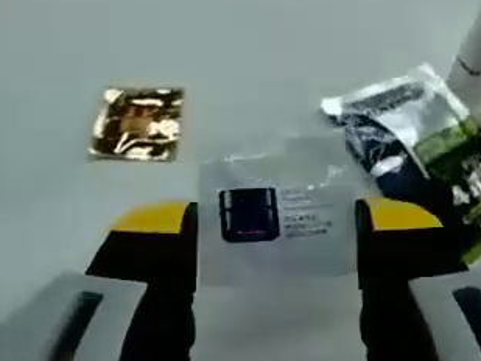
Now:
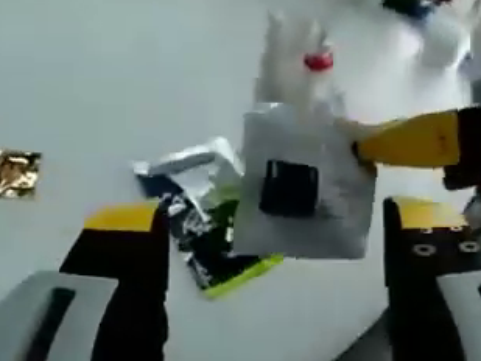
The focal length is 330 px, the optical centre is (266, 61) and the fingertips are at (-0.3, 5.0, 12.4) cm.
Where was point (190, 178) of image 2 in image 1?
[398, 117]
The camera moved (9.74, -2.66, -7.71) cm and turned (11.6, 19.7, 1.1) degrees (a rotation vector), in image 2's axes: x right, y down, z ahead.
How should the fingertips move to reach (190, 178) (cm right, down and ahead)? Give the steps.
Same point in image 1: (398, 117)
Lens distortion: too large to triangulate
Estimated depth ≈ 32.5 cm
Right of the camera ≈ -7.9 cm
Down from the camera ≈ 12.2 cm
From the fingertips = (right, down, depth) - fingertips = (-7.9, 12.2, 32.5) - (-0.3, 5.0, 12.4) = (-7.6, 7.2, 20.1) cm
Would the fingertips close on that exact spot? no
